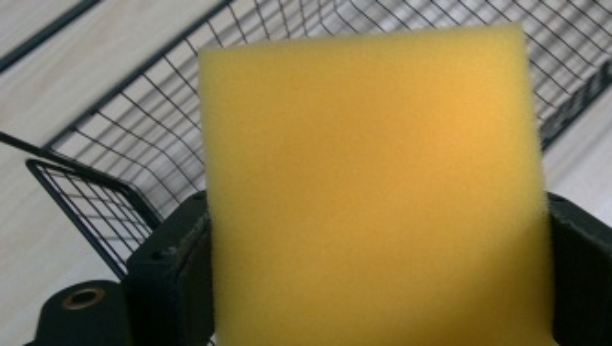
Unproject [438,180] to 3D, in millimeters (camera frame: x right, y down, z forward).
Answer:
(24, 1, 70)

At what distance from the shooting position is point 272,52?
0.075 meters

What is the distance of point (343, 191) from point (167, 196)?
19.7 centimetres

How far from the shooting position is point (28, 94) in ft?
0.893

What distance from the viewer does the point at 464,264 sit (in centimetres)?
6.9

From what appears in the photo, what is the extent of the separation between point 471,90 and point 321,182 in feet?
0.107

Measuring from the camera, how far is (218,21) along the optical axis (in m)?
0.273

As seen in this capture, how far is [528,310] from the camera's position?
0.070 metres

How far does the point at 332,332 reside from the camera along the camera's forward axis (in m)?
0.069

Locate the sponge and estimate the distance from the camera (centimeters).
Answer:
[371,211], 7.0 centimeters

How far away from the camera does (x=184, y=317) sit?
0.066 meters

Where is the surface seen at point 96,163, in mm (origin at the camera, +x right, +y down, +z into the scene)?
(-131, -6, 259)

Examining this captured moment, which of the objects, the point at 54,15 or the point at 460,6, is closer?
the point at 460,6

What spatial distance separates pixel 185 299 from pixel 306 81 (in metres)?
0.043

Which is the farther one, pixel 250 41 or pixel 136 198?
pixel 250 41

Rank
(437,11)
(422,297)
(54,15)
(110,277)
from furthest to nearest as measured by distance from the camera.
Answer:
(54,15)
(437,11)
(110,277)
(422,297)

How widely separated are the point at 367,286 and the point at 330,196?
17mm

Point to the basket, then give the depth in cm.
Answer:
(592,46), 24.4 cm

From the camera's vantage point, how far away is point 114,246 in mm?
244
